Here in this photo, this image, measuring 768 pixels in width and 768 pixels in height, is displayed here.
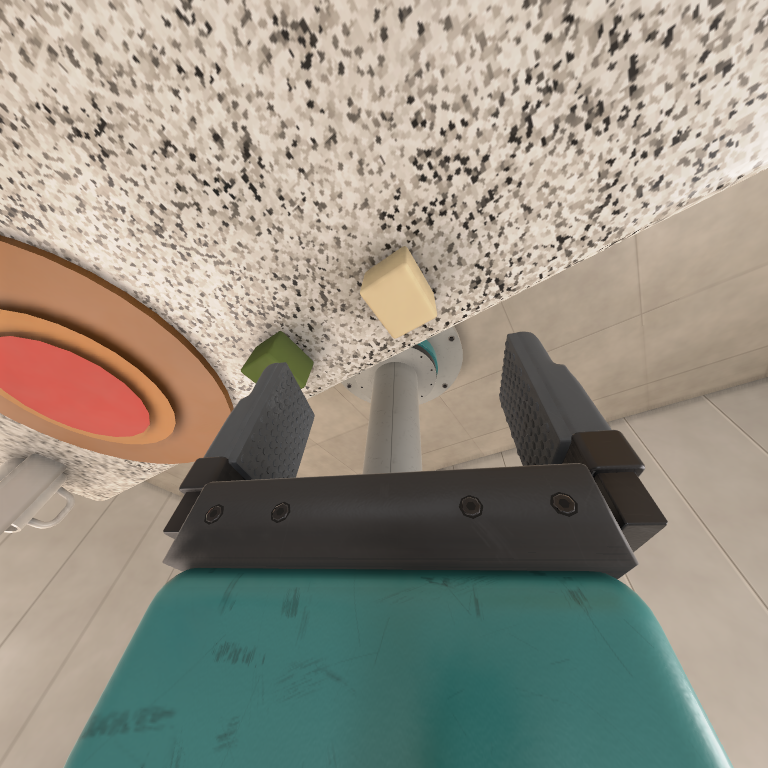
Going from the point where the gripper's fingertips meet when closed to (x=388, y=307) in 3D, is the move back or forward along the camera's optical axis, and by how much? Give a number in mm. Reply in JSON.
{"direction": "forward", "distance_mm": 73}

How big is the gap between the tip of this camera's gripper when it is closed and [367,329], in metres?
0.14

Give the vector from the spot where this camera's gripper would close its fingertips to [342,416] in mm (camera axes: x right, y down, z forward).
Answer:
(-225, 174, 1340)

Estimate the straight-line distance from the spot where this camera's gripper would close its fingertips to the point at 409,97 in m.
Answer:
0.17

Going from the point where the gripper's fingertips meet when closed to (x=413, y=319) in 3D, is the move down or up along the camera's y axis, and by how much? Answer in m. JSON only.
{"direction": "up", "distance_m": 0.047}

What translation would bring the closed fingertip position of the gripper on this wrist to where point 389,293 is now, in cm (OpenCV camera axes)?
(-0.2, -6.3, 6.6)

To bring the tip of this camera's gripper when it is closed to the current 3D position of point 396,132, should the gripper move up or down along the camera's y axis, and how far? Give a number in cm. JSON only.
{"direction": "up", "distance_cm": 15.1}

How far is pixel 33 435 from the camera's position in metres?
0.42

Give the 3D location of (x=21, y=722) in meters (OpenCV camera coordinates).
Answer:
(-1.769, 1.652, 1.356)

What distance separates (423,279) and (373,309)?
4.7 cm

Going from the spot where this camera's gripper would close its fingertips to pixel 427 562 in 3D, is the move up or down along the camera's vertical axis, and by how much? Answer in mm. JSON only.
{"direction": "down", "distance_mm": 35}

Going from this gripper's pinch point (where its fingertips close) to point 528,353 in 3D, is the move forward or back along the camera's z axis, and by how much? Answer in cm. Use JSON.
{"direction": "back", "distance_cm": 3.3}

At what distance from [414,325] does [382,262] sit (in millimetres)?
54

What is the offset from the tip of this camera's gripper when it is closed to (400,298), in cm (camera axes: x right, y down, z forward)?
(0.6, -6.0, 6.8)

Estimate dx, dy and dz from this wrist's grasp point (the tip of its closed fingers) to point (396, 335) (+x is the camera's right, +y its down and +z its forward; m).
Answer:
(0.004, -0.037, 0.089)

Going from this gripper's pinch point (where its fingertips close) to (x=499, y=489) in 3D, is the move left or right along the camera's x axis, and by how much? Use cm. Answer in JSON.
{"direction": "right", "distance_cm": 1.9}

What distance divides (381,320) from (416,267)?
1.87 inches

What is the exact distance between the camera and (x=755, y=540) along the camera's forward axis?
91.3 cm

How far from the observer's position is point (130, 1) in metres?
0.14

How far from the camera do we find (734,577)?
0.89 m
